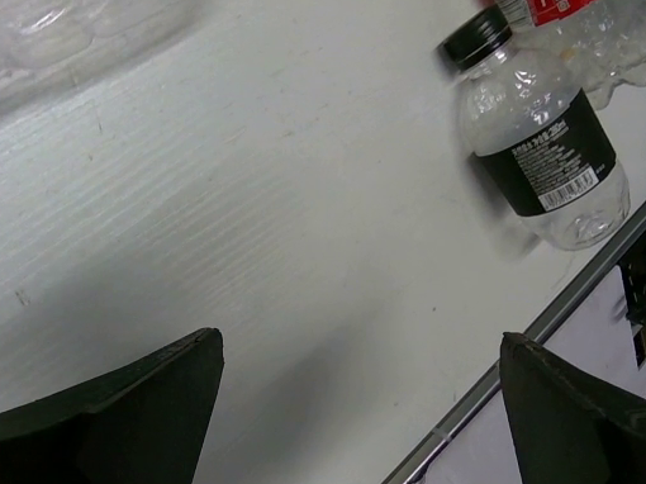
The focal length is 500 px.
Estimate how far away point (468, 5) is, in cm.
26.6
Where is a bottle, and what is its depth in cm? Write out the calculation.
Pixel: (531, 127)
Edge pixels: (462, 27), (607, 234)
Size in the image = √((607 − 462)² + (234 − 27)²) = 253 px
Real size ≈ 13.5 cm
Depth = focal length × real size / size in the image = 500 × 13.5 / 253 = 26.7 cm
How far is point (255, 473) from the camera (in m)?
0.249
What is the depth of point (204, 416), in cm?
13.6
